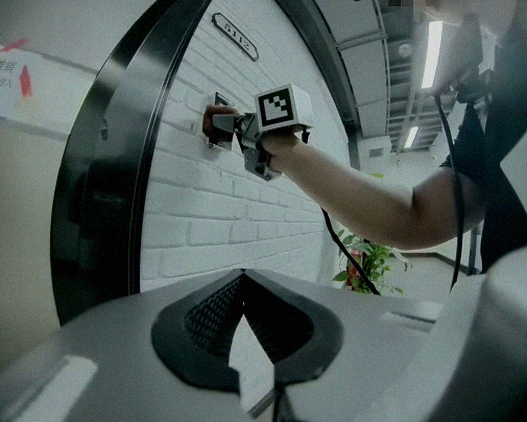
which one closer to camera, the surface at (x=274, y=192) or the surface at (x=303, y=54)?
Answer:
surface at (x=274, y=192)
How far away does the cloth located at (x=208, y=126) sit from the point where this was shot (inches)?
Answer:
11.6
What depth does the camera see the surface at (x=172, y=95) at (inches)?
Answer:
10.3
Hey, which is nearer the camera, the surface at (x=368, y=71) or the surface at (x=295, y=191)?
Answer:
surface at (x=295, y=191)
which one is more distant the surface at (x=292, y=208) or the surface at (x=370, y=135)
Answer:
surface at (x=370, y=135)
